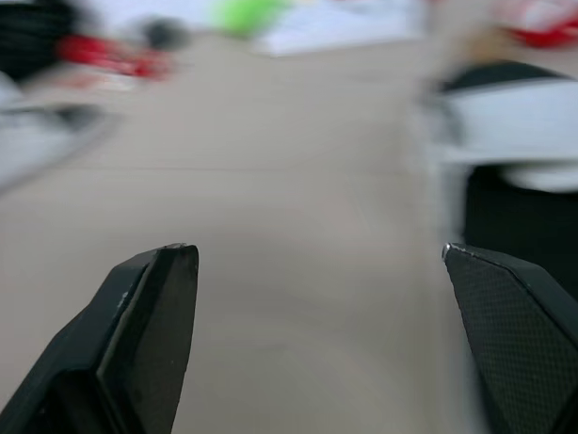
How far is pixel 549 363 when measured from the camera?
0.203 ft

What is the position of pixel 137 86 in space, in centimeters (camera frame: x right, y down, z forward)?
(-20.4, -17.7, 48.7)

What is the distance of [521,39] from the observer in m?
0.362

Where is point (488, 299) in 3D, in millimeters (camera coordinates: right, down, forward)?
(44, 18, 80)

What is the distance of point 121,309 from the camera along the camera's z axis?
0.202ft

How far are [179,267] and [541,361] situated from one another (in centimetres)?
7.4

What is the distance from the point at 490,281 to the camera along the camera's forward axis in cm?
7.9

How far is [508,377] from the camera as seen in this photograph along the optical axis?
73 mm

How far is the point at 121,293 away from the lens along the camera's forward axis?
2.57 inches

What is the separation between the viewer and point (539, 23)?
0.351 metres

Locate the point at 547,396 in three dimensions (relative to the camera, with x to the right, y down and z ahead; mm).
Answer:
(45, 31, 62)

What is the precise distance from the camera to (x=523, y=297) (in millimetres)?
67

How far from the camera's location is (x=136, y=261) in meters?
0.077
